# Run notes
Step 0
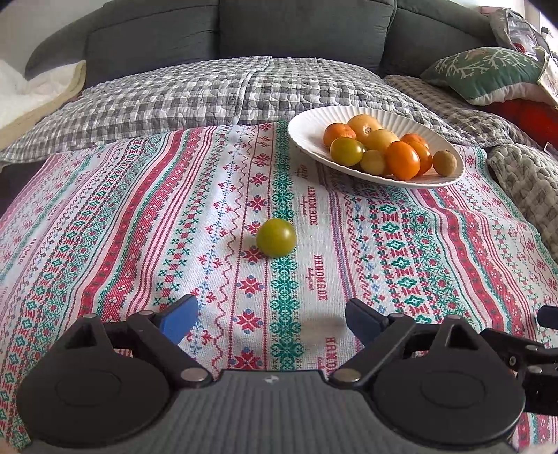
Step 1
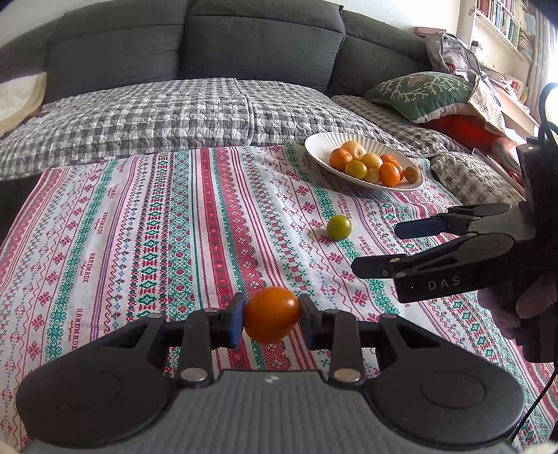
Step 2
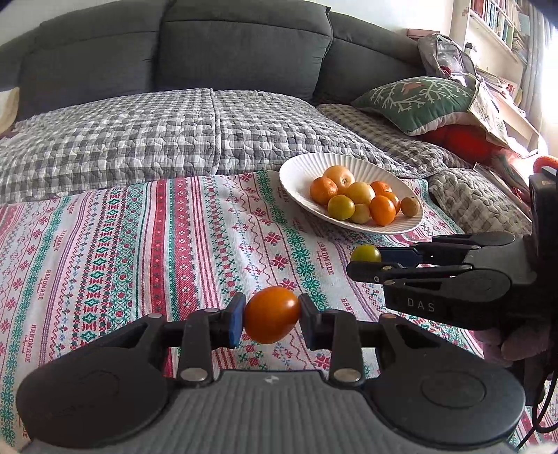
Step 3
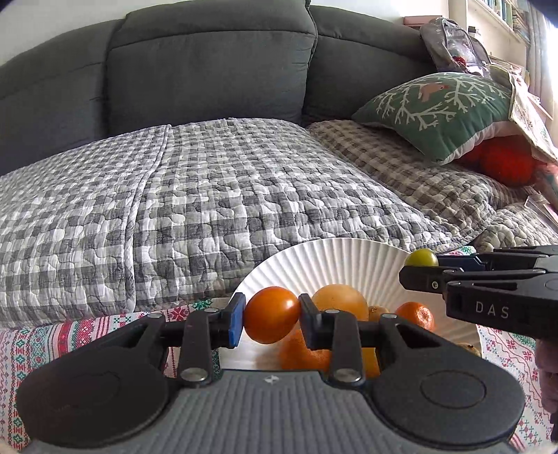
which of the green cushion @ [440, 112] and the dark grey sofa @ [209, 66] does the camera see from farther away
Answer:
The dark grey sofa sits farther back.
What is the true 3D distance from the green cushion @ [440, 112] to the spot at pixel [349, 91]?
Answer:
Straight line: 14.4 inches.
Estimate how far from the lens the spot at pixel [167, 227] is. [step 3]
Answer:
Looks like 9.4 inches.
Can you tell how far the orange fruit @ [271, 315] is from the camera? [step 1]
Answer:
5.1 inches.
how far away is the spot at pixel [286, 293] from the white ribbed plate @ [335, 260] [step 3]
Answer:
approx 4.5 inches
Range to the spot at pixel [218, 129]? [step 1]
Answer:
I'd say 16.3 inches.
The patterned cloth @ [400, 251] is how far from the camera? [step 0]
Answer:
Roughly 7.5 inches.
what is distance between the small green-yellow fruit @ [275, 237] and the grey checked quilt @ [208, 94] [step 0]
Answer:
They're about 11.5 inches apart.
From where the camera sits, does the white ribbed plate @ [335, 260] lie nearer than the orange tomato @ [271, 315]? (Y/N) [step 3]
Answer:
N
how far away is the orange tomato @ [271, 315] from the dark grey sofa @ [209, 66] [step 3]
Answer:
The distance is about 25.1 inches.
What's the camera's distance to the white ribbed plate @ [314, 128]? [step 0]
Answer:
Roughly 11.8 inches.
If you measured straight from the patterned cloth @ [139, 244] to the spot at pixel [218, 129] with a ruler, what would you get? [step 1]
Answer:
approx 10.2 inches
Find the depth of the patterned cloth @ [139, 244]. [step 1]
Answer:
Roughly 9.7 inches from the viewpoint.
